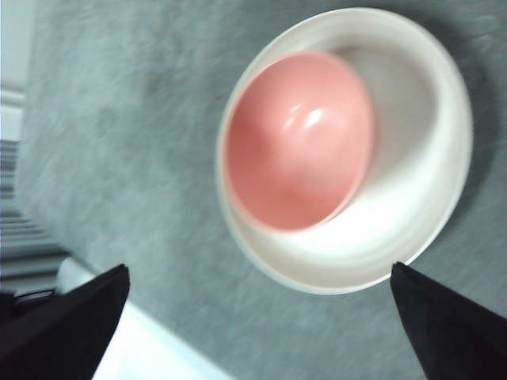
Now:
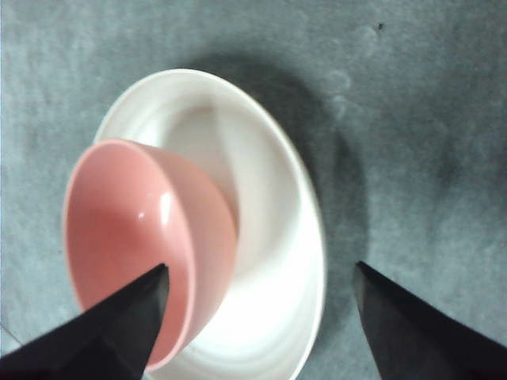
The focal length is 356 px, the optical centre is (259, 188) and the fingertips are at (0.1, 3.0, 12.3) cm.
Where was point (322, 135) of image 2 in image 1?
[465, 66]
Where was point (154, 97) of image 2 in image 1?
[311, 35]
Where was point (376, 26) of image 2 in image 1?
out of view
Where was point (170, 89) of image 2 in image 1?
[329, 29]
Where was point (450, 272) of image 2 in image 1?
out of view
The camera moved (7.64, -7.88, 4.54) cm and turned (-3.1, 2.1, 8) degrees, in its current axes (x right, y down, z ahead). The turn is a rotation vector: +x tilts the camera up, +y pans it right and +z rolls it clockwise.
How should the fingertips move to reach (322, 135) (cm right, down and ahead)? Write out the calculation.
Same point in image 1: (465, 66)
Lens distortion: small
Corrected for the turn = (465, 66) rotated by (3.1, -2.1, -8) degrees = (432, 20)
Parallax in y = 20 - 135 = -115 px
Pixels from centre = 20 - 188 = -168 px
Depth = (focal length * move down - pixels from centre * move ahead) / parallax = (356 * (-7.88) - (-168) * 4.54) / (-115) = (-2805.28 - (-762.72)) / (-115) = -2042.56 / (-115) = 17.8 cm
Right of the camera = (x - centre x) * depth / focal length = (322 - 259) * 17.8 / 356 = 3.2 cm
Down from the camera = (y - centre y) * depth / focal length = (135 - 188) * 17.8 / 356 = -2.7 cm
Offset = (right, down, depth) - fingertips = (3.2, -2.7, 17.8) - (0.1, 3.0, 12.3) = (3.1, -5.7, 5.5) cm
Is that point where the fingertips would close? no
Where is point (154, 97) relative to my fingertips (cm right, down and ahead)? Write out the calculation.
Same point in image 1: (311, 35)
Lens distortion: small
Corrected for the turn = (311, 35) rotated by (3.1, -2.1, -8) degrees = (275, 7)
Parallax in x = 275 - 154 = 121 px
Pixels from centre = 275 - 259 = 16 px
Depth = (focal length * move right - pixels from centre * move ahead) / parallax = (356 * 7.64 - 16 * 4.54) / 121 = (2719.84 - 72.64) / 121 = 2647.2 / 121 = 21.9 cm
Right of the camera = (x - centre x) * depth / focal length = (154 - 259) * 21.9 / 356 = -6.5 cm
Down from the camera = (y - centre y) * depth / focal length = (97 - 188) * 21.9 / 356 = -5.6 cm
Offset = (right, down, depth) - fingertips = (-6.5, -5.6, 21.9) - (0.1, 3.0, 12.3) = (-6.6, -8.6, 9.6) cm
Is that point where the fingertips would close? no
